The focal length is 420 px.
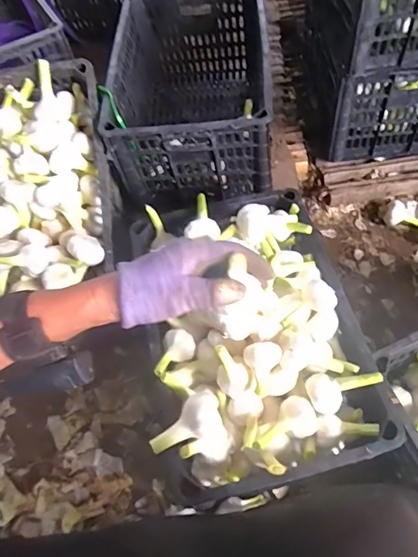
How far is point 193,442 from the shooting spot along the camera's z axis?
54.7cm

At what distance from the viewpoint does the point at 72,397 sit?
82.1 centimetres

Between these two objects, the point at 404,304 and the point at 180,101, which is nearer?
the point at 404,304

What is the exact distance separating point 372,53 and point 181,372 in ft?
2.077

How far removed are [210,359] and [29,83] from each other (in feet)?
1.929

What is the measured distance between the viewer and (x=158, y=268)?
0.371 meters

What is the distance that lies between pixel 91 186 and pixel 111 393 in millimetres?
379

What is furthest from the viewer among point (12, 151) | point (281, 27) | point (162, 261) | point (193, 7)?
point (281, 27)

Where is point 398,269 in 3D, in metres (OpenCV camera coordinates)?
(0.413, -0.019, 0.881)

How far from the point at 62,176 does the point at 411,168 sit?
745 millimetres

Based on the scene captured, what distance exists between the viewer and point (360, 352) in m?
0.577

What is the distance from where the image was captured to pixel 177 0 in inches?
35.98

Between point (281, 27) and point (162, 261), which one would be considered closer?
point (162, 261)

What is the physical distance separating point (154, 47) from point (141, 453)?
33.99 inches

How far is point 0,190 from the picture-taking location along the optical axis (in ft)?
2.376

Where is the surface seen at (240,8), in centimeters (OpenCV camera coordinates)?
(7.2, -59.6, 91.1)

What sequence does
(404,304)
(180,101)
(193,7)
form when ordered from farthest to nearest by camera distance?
(180,101) → (193,7) → (404,304)

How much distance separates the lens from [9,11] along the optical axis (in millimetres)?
1081

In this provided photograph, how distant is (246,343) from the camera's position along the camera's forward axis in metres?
0.572

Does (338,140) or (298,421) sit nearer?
(298,421)

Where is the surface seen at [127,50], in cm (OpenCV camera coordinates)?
(-15.9, -45.7, 84.8)

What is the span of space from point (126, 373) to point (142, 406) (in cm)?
7.3

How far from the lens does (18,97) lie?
0.779 metres
